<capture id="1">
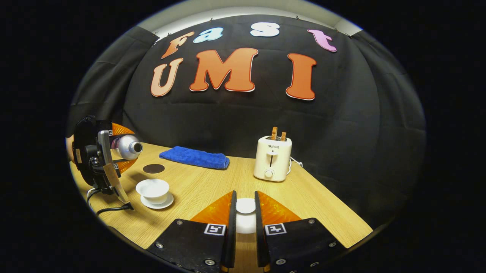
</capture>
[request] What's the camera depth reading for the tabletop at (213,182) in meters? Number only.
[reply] 0.381
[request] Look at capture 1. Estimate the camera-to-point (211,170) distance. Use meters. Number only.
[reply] 0.482
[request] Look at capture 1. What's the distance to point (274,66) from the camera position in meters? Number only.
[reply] 0.503
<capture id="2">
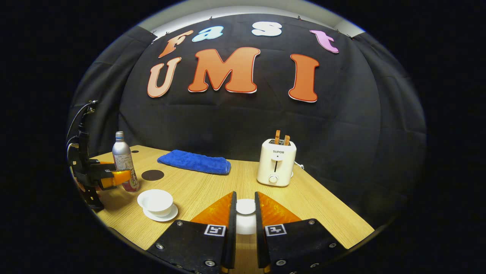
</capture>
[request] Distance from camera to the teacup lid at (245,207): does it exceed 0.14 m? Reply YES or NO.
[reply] NO
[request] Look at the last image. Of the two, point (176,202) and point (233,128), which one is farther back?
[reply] point (233,128)
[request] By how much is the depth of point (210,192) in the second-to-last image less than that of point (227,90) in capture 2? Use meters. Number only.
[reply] 0.240
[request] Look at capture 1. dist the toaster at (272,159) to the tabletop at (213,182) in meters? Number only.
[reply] 0.223
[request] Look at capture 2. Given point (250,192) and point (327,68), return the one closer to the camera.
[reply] point (250,192)
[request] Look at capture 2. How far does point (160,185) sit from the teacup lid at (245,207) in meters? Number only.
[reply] 0.359
